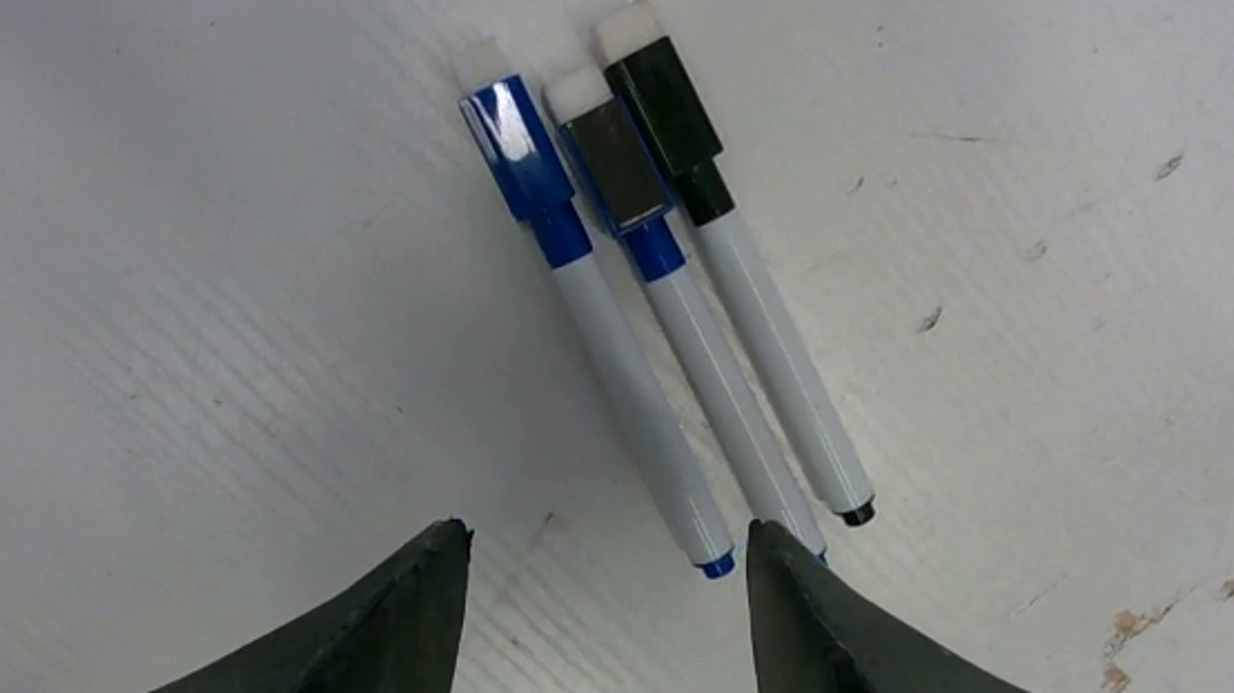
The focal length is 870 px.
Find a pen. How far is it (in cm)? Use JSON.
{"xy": [502, 116], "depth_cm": 15.7}
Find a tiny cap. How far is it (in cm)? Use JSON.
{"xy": [635, 27], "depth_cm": 15.9}
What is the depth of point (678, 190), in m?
0.167
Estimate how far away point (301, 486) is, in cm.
17.2
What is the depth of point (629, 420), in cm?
17.8
